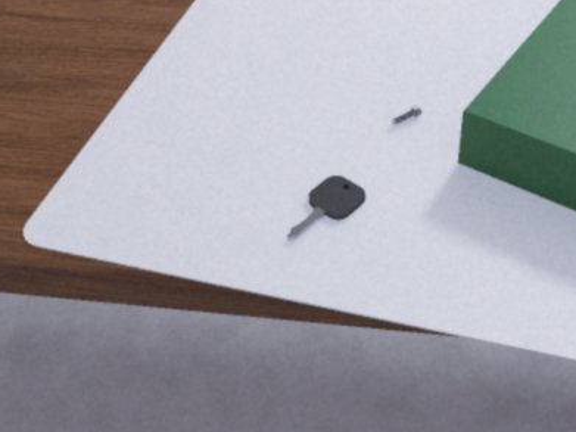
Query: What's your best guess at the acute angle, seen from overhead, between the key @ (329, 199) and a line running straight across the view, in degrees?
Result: 47°
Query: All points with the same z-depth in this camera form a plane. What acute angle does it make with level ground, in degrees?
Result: 44°
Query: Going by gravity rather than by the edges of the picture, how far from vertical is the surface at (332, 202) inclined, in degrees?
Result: 90°
